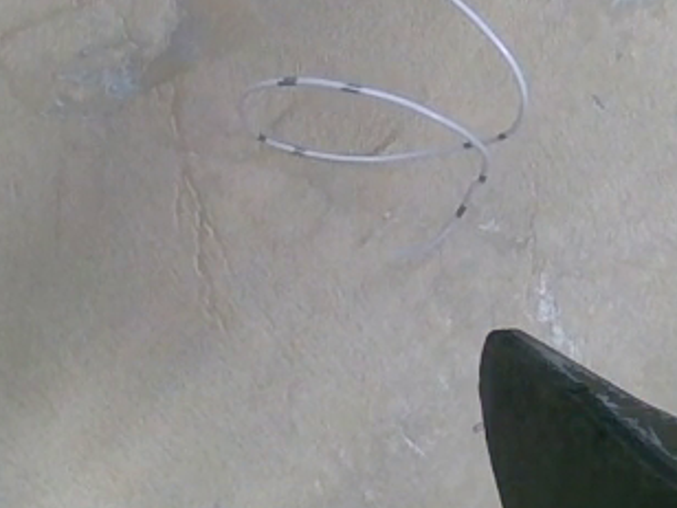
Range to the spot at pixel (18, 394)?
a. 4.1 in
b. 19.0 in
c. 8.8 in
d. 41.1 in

c

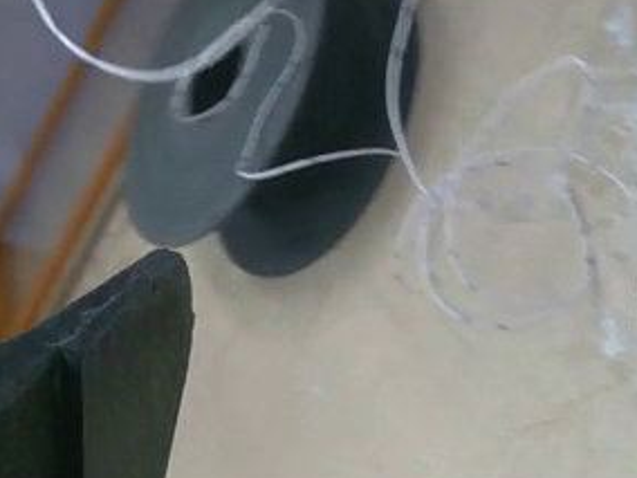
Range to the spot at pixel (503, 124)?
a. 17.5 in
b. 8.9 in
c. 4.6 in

a

